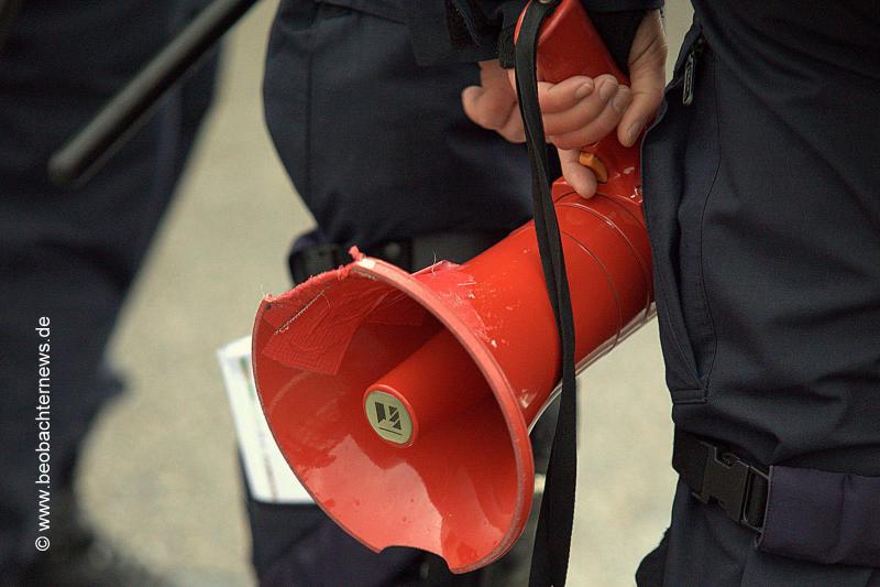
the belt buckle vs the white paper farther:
white paper
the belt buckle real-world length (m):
0.06
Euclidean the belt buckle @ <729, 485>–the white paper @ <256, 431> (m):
0.49
